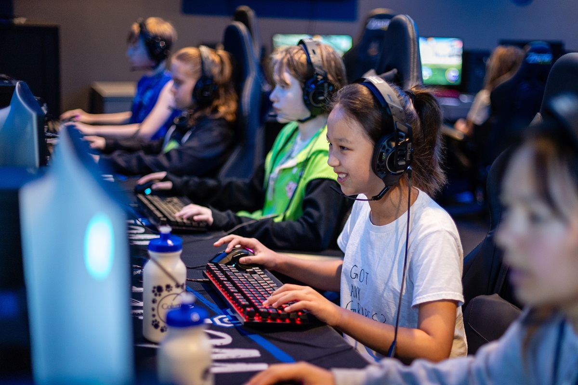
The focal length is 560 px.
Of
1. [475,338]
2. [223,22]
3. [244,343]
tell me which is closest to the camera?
[244,343]

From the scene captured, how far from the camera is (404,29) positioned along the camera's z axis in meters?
1.61

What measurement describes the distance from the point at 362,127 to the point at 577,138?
0.63 metres

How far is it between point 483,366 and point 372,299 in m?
0.47

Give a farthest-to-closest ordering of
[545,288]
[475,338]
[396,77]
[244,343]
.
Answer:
[396,77], [475,338], [244,343], [545,288]

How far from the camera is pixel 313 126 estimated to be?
1825mm

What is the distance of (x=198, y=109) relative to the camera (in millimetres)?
2455

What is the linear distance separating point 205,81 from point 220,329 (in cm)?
156

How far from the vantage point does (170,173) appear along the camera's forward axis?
238cm

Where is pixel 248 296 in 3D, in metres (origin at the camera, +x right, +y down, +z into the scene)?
(-0.08, 0.20, 1.11)

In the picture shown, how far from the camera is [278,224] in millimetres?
1649

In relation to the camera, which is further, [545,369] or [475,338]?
[475,338]

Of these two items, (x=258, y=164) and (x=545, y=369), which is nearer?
(x=545, y=369)

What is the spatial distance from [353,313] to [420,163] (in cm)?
38

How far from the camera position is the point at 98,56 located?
4.61 metres

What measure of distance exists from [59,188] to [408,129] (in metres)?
0.72

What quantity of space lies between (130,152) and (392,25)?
5.25 feet

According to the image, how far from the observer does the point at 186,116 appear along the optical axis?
251 centimetres

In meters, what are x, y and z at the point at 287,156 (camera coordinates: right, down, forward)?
(0.00, -0.12, 1.90)

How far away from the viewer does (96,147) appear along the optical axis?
268cm

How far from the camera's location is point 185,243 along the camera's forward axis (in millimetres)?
1584

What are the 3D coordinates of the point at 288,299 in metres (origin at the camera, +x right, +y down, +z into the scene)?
(0.00, 0.20, 1.03)

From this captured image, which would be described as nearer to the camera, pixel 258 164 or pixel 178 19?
pixel 258 164
